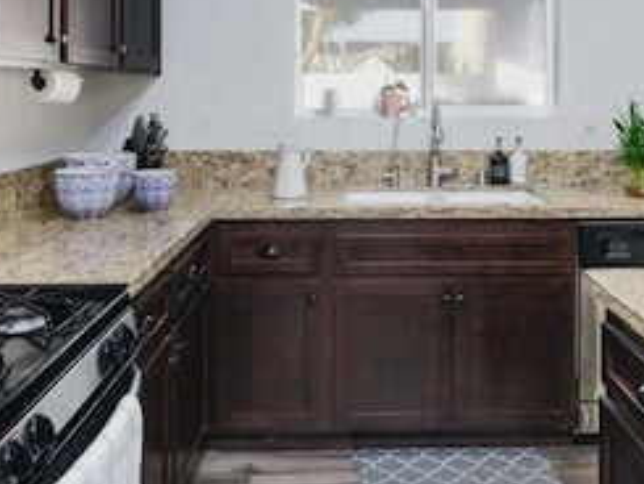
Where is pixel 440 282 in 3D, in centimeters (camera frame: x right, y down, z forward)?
(45, 14, 300)

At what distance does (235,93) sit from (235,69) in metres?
0.11

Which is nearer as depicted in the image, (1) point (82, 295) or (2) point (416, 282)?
(1) point (82, 295)

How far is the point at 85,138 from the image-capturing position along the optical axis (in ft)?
11.3

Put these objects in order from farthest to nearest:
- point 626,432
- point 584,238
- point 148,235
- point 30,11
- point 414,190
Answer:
1. point 414,190
2. point 584,238
3. point 148,235
4. point 30,11
5. point 626,432

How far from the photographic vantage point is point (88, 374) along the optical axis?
4.94ft

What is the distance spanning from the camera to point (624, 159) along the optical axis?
3237 millimetres

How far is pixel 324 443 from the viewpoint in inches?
124

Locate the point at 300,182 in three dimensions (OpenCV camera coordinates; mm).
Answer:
(-77, -244, 3147)

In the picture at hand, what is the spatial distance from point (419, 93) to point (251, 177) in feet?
2.78

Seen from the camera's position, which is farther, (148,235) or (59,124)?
(59,124)

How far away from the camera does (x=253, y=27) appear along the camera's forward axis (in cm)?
350

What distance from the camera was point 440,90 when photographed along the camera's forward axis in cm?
357

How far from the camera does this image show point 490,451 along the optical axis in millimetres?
3093

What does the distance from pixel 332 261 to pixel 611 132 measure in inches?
57.8

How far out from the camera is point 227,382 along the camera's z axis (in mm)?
3101

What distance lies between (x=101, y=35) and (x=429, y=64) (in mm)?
1520

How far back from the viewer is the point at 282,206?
9.86 feet

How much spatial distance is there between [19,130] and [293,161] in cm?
98

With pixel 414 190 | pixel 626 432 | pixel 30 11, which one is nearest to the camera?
pixel 626 432

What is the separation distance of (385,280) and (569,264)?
686 millimetres

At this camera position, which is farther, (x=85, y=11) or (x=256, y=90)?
(x=256, y=90)

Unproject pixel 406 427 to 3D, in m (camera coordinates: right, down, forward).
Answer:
(0.32, 0.67, 3.09)
